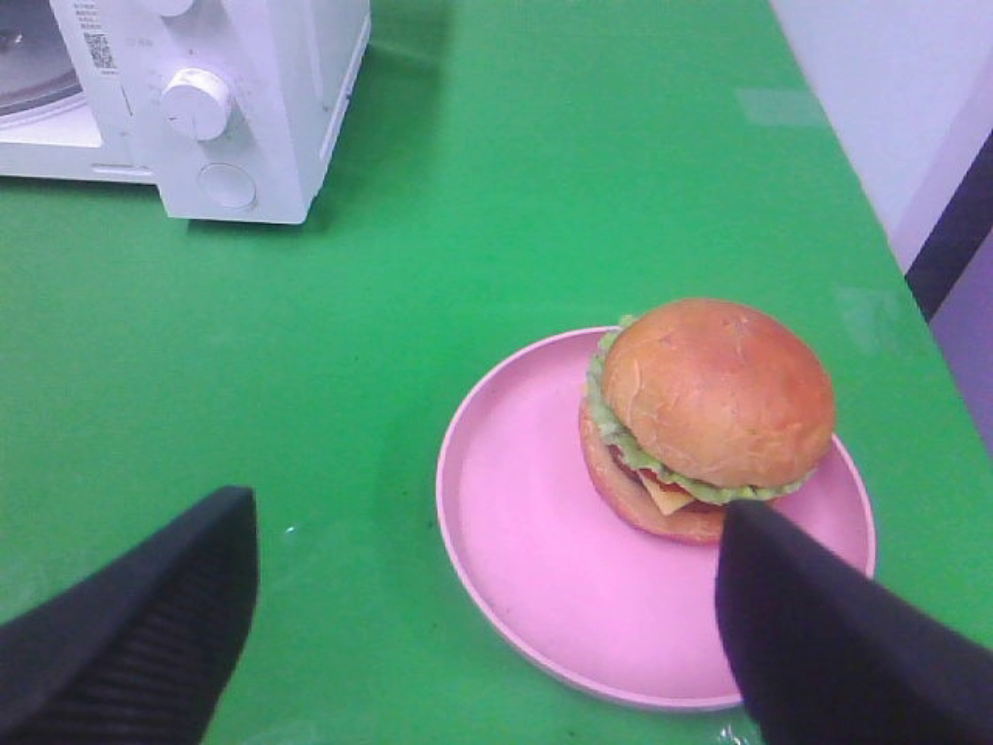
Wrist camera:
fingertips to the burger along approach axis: 19.3 cm
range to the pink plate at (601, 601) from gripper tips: 25.9 cm
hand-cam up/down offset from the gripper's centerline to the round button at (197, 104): Up by 4.2 cm
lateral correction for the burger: Right
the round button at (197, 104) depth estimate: 43.1 cm
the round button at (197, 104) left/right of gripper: Left
